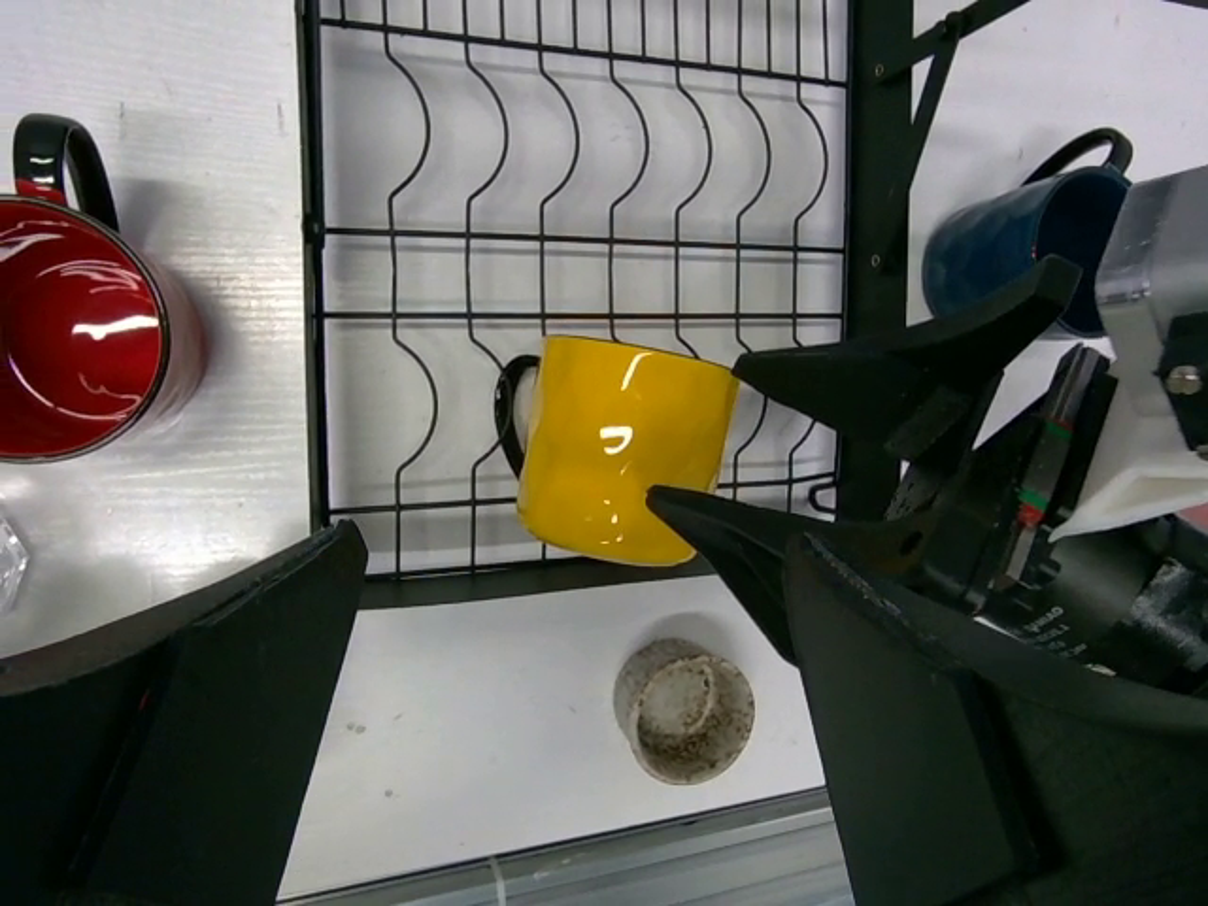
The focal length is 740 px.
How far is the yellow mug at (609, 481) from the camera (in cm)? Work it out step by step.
Real size ≈ 8.4 cm
Edge pixels: (594, 558), (637, 345)
Size in pixels = √((637 − 594)² + (558 − 345)²) = 217 px
Distance = focal length × real size ÷ size in pixels = 740 × 8.4 ÷ 217 = 28.6 cm
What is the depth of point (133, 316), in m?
0.32
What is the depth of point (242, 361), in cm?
34.3
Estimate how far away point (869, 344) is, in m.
0.26
